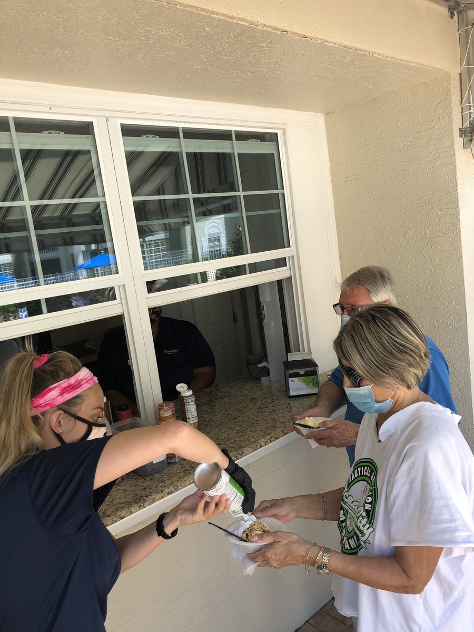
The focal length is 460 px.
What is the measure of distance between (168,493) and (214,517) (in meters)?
0.47

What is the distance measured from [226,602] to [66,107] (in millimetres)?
2136

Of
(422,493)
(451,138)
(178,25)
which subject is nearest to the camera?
(422,493)

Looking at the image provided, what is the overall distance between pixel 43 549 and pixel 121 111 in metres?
1.53

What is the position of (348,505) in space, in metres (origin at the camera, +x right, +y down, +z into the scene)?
(0.32, 0.54, 1.31)

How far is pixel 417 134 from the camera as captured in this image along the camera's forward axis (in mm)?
2264

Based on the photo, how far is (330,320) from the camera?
265 cm

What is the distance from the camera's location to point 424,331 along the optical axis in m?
2.42

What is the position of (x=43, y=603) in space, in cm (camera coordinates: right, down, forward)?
(-39, 58, 94)

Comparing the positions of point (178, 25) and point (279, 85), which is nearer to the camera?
point (178, 25)

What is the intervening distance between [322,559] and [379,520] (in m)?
0.19

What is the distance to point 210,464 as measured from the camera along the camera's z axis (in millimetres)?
1203

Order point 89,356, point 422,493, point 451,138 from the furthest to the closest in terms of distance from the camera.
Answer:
point 89,356 > point 451,138 > point 422,493

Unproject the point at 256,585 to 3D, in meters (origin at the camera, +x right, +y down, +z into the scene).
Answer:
(0.09, 1.27, 2.17)

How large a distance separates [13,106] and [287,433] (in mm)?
1625

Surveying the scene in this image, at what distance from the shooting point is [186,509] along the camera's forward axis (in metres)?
1.33

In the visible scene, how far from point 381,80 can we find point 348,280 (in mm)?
952

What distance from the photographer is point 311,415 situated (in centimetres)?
204

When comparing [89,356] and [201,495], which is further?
[89,356]

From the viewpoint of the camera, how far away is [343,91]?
2178 millimetres

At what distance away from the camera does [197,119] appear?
2.03 meters

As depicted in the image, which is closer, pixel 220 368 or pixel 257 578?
pixel 257 578

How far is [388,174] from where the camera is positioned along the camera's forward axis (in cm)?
242
